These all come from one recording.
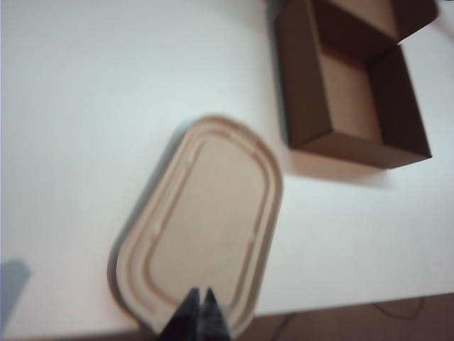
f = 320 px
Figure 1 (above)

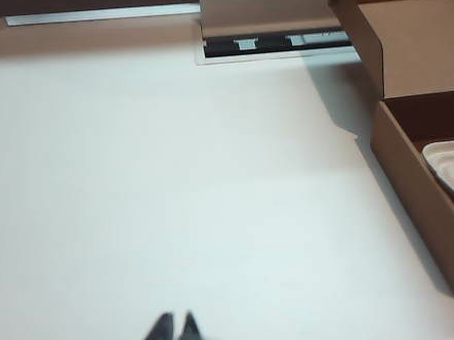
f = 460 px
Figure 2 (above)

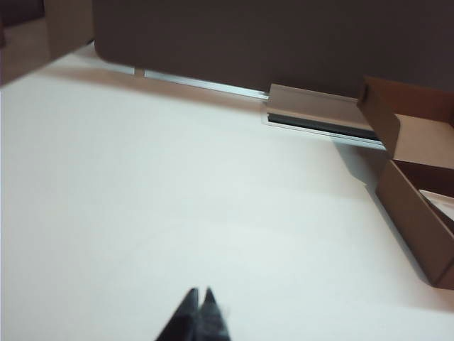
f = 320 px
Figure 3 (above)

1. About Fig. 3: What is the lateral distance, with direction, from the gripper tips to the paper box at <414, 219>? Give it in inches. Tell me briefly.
It's 9.6 inches right.
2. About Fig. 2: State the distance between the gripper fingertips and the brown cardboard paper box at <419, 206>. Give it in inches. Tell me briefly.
14.5 inches from the fingertips.
